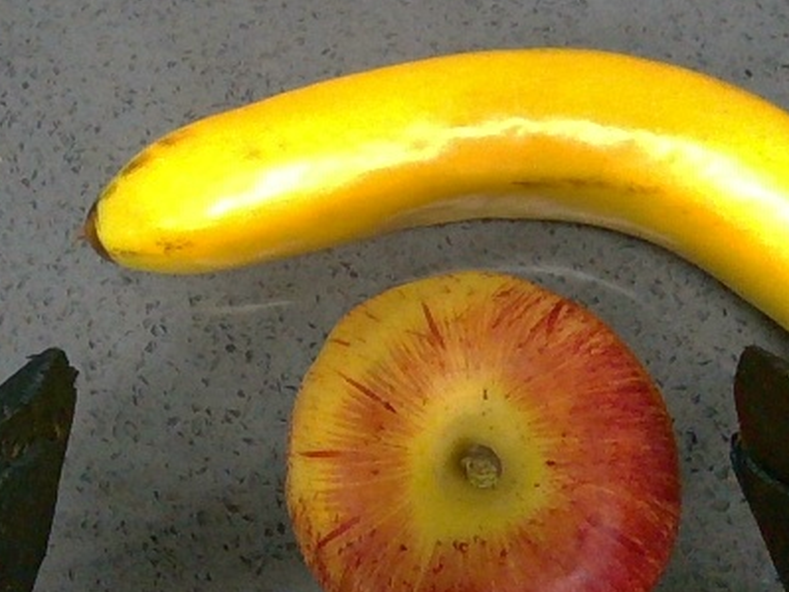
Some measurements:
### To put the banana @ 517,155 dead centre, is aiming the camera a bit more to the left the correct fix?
no

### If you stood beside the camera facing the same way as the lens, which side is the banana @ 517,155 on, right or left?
right

